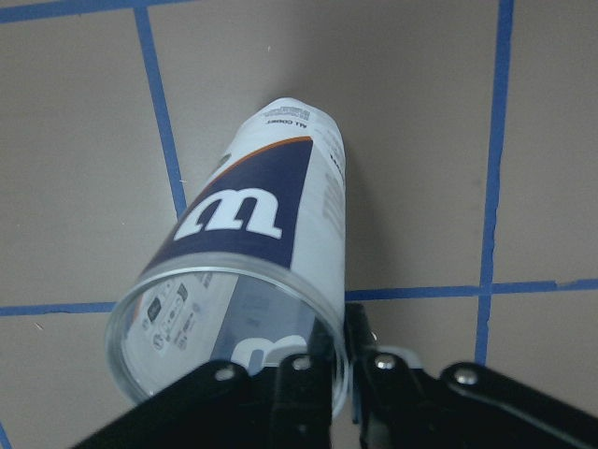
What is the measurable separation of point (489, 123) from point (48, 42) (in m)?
0.32

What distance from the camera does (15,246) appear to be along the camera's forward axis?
366mm

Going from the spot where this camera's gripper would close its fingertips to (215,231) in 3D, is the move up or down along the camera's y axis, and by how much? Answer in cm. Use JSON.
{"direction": "up", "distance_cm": 3.6}

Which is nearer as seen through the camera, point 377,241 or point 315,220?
point 315,220

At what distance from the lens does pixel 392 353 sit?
0.394 feet

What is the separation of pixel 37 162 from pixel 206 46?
162 millimetres

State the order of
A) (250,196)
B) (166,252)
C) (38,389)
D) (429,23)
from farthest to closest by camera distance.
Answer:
(38,389), (429,23), (250,196), (166,252)

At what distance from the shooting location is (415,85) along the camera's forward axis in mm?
301

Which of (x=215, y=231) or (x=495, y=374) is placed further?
(x=215, y=231)

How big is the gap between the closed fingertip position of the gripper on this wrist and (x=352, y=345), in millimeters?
25

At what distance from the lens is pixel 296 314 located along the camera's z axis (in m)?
0.18

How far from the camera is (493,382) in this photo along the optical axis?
0.10 m

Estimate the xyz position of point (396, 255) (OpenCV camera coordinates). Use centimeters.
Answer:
(7.2, 2.6, 34.8)

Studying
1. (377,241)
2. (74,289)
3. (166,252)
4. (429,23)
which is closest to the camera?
(166,252)

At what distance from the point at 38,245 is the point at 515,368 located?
42.0 centimetres

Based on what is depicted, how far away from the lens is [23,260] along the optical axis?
37.0cm

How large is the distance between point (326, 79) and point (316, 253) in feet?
0.62

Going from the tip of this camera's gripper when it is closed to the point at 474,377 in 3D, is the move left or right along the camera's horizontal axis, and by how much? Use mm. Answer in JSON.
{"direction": "right", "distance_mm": 29}

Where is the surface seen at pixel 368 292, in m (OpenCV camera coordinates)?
(0.051, 0.057, 0.361)

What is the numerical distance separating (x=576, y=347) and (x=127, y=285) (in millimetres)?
385

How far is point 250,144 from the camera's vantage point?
214 mm

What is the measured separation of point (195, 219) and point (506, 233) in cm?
26.4

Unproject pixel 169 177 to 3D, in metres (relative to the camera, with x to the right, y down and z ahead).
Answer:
(-0.105, -0.035, 0.336)

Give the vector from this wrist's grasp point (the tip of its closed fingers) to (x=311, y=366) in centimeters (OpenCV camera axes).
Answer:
(-1.0, -0.1, -4.6)

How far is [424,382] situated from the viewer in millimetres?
105

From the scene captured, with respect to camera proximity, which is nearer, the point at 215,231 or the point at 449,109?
the point at 215,231

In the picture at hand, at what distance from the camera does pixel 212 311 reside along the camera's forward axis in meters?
0.20
